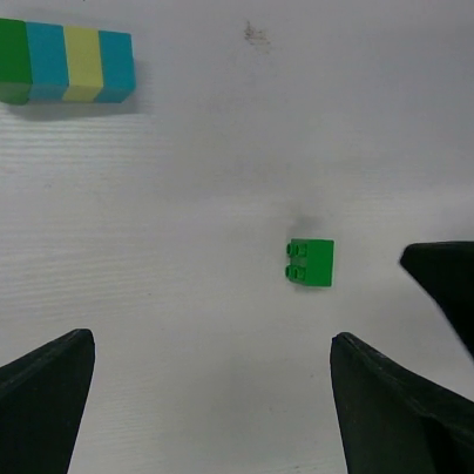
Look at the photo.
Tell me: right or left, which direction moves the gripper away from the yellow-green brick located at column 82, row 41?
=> right
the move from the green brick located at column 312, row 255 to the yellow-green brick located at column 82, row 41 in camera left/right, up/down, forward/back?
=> 136 mm to the left, 115 mm up and 52 mm back
